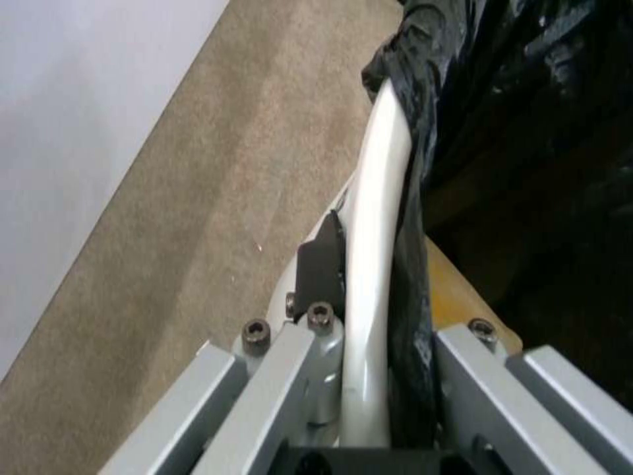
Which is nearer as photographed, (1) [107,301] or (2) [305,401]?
(2) [305,401]

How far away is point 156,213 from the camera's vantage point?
532 mm

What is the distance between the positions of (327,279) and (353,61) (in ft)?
2.80

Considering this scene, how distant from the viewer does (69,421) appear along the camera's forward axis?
0.40 metres

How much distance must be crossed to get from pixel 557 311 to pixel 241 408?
228mm

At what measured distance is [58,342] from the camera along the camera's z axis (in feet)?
1.38

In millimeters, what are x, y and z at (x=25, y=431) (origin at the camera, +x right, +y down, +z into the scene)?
(-345, 172, 382)

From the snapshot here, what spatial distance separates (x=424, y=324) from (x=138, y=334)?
0.48 meters

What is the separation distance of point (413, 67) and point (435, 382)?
71 mm

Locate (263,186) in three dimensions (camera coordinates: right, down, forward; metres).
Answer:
(-0.103, -0.074, 0.632)

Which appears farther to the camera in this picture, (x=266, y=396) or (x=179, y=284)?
(x=179, y=284)

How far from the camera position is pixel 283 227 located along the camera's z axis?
2.029ft

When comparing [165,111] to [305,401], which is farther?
[165,111]

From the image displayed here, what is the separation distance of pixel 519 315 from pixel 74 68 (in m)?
0.43

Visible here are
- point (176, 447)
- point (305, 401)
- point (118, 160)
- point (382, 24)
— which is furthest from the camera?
point (382, 24)

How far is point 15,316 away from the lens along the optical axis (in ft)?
1.21

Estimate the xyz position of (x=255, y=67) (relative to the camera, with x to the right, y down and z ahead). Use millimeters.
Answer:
(-137, -286, 728)

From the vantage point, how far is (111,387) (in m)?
0.43

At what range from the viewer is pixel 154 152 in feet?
1.85

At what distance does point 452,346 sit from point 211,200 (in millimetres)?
547

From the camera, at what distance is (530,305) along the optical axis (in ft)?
0.74

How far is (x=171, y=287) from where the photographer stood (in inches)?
19.77

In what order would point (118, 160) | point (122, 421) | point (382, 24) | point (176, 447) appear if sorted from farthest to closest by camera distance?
point (382, 24)
point (118, 160)
point (122, 421)
point (176, 447)
